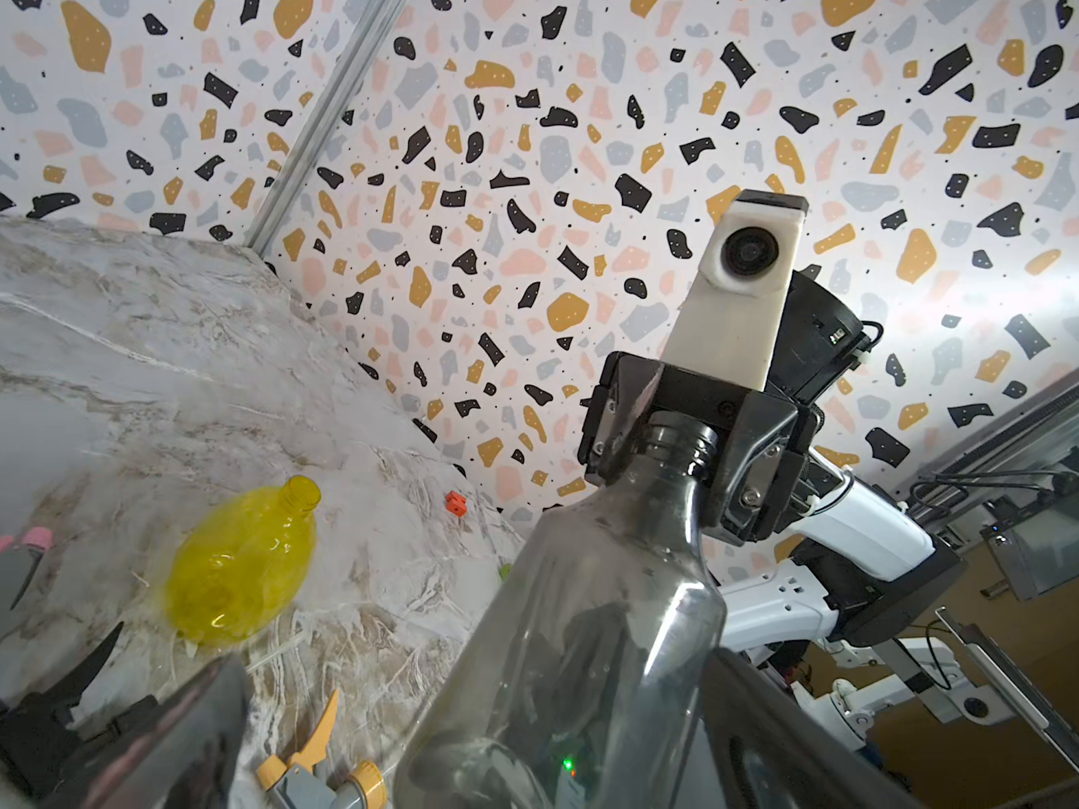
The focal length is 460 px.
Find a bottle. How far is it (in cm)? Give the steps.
Location: (242, 561)
Endpoints: (178, 629), (318, 489)
Size in the image = sqrt((318 - 178)^2 + (629 - 489)^2) = 198 px
Actual size: about 14.1 cm
Depth = focal length * actual size / size in the image = 460 * 14.1 / 198 = 32.8 cm
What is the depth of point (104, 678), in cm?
29.0
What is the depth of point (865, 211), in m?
0.611
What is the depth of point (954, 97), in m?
0.563
